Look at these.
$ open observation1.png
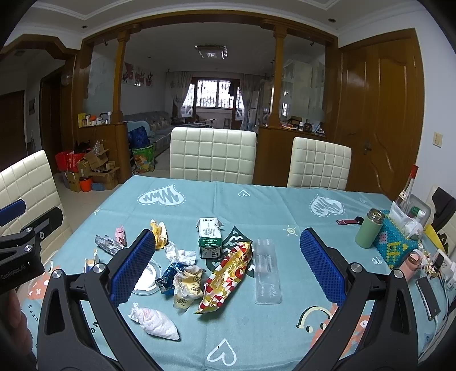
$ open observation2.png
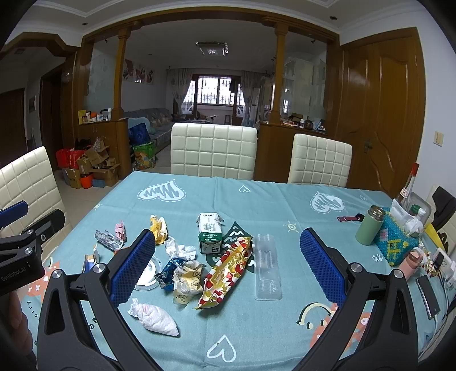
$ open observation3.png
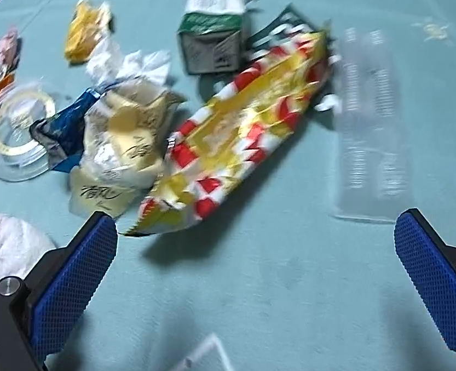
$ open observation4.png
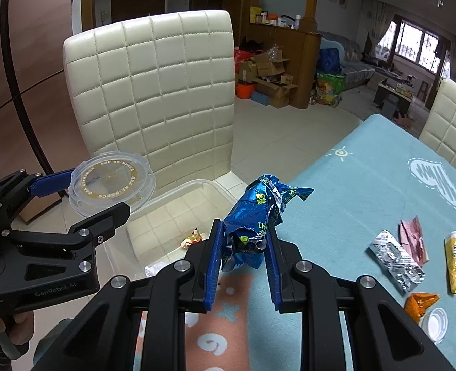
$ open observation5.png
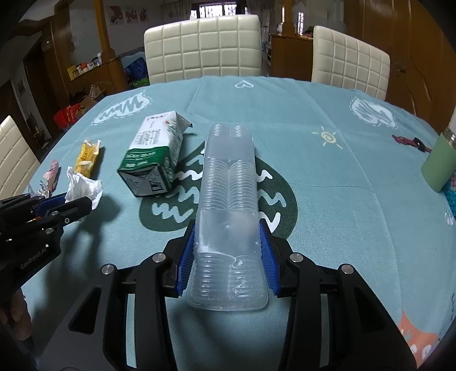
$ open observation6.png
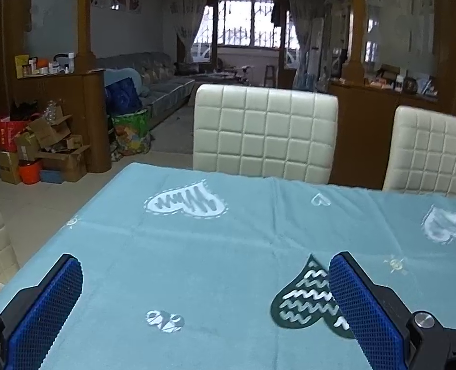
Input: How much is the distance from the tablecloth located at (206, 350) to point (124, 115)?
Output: 259.0 cm
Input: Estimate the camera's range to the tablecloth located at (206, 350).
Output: 30.9 cm
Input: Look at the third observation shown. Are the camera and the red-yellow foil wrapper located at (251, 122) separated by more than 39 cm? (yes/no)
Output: no
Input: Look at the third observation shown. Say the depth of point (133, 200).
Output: 19.1 cm
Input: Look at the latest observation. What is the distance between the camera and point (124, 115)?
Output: 258.5 cm
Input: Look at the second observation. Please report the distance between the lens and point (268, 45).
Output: 280.0 cm
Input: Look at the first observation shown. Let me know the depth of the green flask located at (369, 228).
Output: 35.8 cm
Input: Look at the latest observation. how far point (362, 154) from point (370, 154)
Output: 6.3 cm
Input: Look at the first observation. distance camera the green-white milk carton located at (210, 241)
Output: 34.8 cm
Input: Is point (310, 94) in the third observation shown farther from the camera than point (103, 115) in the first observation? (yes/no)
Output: no
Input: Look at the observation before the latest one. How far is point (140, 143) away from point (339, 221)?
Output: 20.2 cm
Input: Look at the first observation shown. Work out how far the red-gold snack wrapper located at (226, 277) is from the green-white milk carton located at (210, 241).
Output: 8.6 cm
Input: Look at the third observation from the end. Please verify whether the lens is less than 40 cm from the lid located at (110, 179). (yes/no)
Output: yes
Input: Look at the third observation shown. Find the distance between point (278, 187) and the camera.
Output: 19.1 cm
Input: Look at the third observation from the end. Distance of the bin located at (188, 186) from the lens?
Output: 43.9 cm
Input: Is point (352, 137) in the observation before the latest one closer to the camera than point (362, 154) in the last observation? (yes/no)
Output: yes
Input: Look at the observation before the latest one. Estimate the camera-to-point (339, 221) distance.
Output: 13.4 cm
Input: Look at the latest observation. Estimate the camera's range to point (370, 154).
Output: 192.9 cm
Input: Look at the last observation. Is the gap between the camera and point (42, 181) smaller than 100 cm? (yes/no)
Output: no
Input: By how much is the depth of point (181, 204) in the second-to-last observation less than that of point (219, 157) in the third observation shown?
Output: 2.9 cm
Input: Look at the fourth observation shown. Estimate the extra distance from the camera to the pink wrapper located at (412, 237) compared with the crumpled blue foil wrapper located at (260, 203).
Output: 4.6 cm
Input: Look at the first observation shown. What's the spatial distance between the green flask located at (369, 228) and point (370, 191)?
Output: 124.0 cm
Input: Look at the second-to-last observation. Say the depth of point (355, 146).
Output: 20.3 cm
